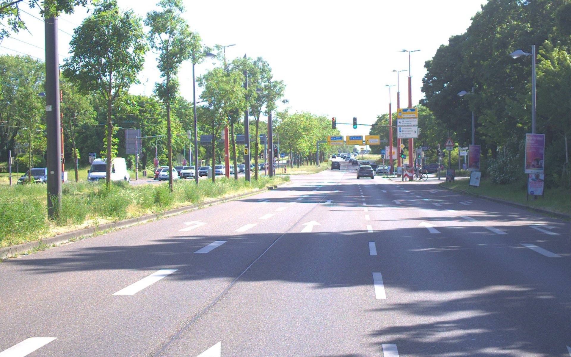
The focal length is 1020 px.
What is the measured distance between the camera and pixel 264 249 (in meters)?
18.2

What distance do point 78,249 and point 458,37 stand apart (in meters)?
64.7

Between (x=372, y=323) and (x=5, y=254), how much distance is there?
27.2 feet

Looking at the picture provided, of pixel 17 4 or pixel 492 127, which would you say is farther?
pixel 492 127

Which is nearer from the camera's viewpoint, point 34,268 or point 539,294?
point 539,294

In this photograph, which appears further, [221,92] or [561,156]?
[561,156]

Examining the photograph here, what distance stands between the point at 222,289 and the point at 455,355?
468 centimetres

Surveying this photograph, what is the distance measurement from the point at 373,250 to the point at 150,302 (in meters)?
7.44

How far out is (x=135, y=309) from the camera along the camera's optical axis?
10536mm

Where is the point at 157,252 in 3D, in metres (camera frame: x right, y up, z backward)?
(-2.16, -1.31, -17.41)

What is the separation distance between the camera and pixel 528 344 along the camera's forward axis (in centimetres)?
868

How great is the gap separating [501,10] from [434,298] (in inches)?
1796

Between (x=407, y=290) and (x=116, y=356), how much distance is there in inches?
209

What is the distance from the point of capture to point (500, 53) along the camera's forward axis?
186 ft

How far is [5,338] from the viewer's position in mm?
8879

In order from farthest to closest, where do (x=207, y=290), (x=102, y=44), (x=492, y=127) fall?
(x=492, y=127) → (x=102, y=44) → (x=207, y=290)

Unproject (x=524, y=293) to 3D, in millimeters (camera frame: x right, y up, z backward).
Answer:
(2868, -1403, -12111)

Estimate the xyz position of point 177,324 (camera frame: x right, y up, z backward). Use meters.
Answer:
(-1.01, -1.42, -9.77)

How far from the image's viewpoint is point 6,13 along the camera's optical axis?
19.1 m

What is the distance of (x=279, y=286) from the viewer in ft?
41.6

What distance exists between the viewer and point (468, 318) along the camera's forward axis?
10.2m

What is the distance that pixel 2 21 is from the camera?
1871cm

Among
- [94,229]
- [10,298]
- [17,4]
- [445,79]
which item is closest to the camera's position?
[10,298]
